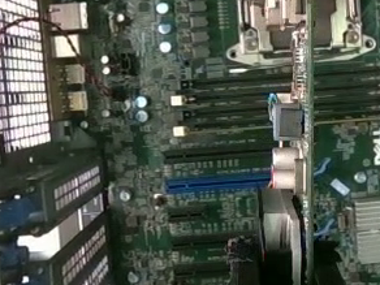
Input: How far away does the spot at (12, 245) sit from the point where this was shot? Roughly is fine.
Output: ~259 mm.
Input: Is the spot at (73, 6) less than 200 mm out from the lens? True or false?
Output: False.
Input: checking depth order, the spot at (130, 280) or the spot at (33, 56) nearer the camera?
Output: The spot at (33, 56).
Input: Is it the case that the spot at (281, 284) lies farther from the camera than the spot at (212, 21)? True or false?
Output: False.
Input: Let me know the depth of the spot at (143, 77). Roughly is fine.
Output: ~357 mm.
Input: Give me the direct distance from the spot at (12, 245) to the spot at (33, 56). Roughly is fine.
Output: ~113 mm.
